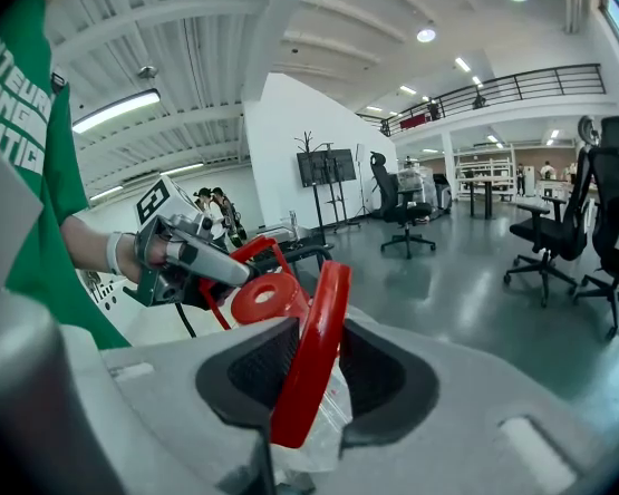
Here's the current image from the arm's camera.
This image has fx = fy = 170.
<question>For this image, is the point at 408,103 less than 3m away from the camera?
A) No
B) Yes</question>
<answer>A</answer>
<question>For this image, is the point at 455,167 less than 7.8m away from the camera?
A) Yes
B) No</question>
<answer>A</answer>
<question>For this image, is the point at 332,206 less than 2m away from the camera?
A) No
B) Yes</question>
<answer>A</answer>
<question>For this image, is the point at 375,167 less than 0.86m away from the camera?
A) Yes
B) No</question>
<answer>B</answer>
<question>For this image, is the point at 389,196 less than 3.3m away from the camera?
A) Yes
B) No</question>
<answer>A</answer>
<question>For this image, is the point at 208,275 less than 0.3m away from the camera?
A) No
B) Yes</question>
<answer>B</answer>
<question>Estimate depth: the point at 218,277.
A) 0.16m
B) 0.09m</question>
<answer>A</answer>
